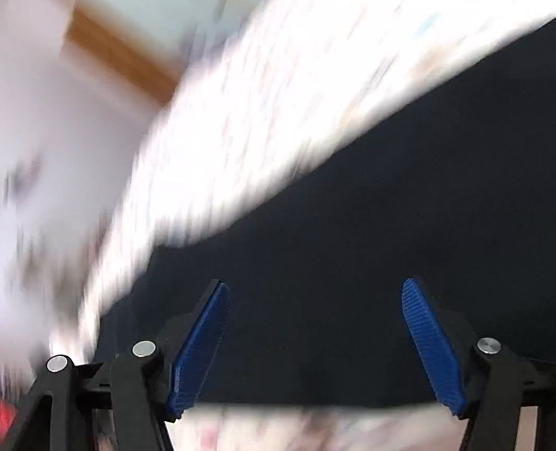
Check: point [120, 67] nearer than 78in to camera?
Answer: nope
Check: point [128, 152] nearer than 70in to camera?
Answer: nope
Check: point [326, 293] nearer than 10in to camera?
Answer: yep
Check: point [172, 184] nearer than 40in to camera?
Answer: yep
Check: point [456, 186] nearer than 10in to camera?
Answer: yep
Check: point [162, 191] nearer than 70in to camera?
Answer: yep
